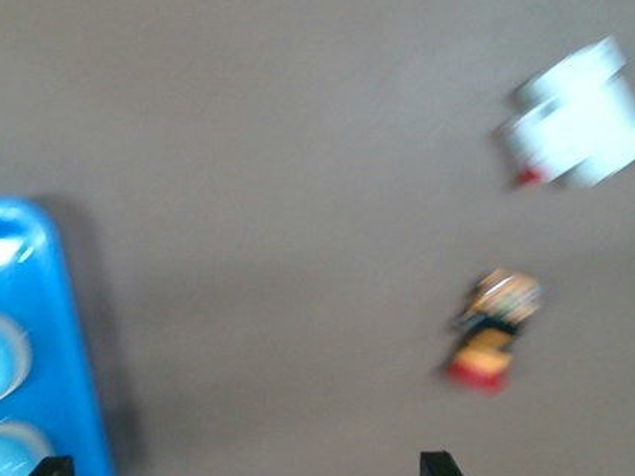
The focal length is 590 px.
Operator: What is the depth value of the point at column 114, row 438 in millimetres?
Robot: The point at column 114, row 438 sits about 425 millimeters away.
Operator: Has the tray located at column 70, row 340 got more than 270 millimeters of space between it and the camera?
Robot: yes
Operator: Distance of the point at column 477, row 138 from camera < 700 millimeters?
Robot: yes
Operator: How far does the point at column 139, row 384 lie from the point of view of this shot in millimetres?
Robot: Approximately 421 millimeters.
